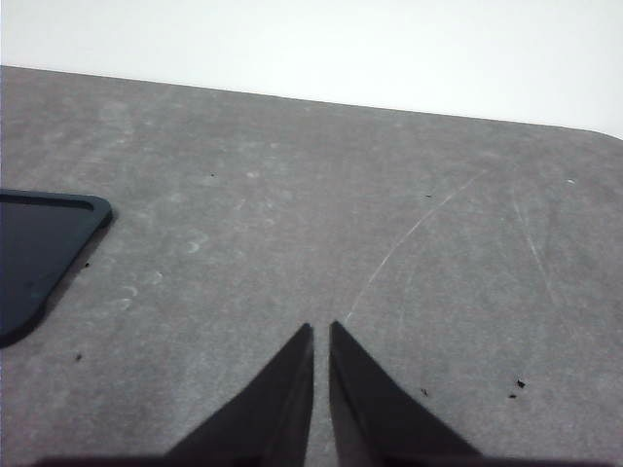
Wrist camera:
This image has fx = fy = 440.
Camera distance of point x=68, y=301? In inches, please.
11.2
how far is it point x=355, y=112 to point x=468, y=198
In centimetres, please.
28.2
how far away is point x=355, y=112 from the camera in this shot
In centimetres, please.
69.4
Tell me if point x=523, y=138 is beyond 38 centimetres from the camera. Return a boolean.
true
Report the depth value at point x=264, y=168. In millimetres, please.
485
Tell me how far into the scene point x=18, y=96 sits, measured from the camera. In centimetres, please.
57.4
